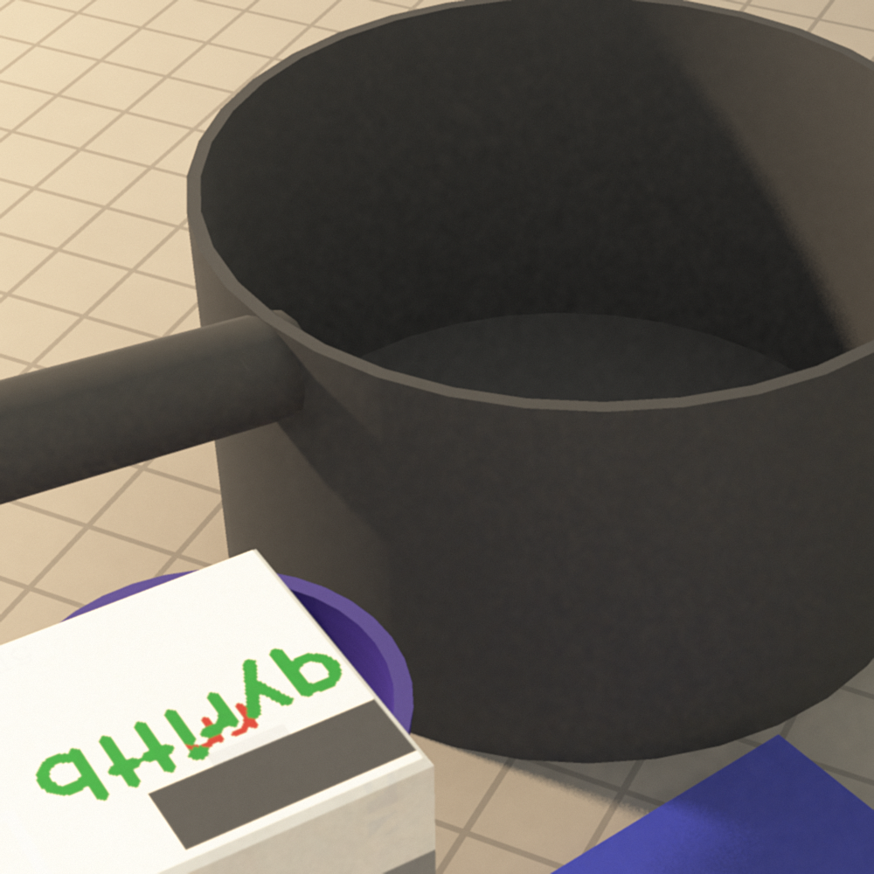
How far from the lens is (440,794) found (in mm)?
478

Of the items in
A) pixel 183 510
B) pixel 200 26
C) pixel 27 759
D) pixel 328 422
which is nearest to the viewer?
pixel 27 759

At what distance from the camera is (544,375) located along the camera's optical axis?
0.588 meters

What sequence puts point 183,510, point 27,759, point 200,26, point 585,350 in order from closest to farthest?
point 27,759 < point 183,510 < point 585,350 < point 200,26

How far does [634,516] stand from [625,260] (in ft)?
0.554

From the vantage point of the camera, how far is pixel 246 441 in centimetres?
48.1

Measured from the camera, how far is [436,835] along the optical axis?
469 millimetres

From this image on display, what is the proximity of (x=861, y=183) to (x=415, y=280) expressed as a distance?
0.119 metres

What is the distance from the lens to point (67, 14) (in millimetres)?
758

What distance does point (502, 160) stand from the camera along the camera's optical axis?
0.582 metres

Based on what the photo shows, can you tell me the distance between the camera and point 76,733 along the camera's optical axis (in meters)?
0.225

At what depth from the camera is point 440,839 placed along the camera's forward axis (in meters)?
0.468

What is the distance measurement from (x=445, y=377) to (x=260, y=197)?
78mm

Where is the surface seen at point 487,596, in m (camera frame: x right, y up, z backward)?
(0.010, -0.032, -0.459)

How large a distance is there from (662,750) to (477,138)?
172 mm

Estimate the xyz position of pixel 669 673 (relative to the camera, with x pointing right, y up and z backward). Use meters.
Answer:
(0.048, -0.048, -0.470)

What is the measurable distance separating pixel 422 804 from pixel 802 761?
26.5 centimetres

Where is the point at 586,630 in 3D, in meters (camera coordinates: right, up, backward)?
(0.030, -0.039, -0.460)

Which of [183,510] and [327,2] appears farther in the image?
[327,2]

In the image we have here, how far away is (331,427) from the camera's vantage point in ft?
1.478

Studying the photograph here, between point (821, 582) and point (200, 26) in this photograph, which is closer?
point (821, 582)

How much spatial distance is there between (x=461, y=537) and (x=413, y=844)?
0.225m
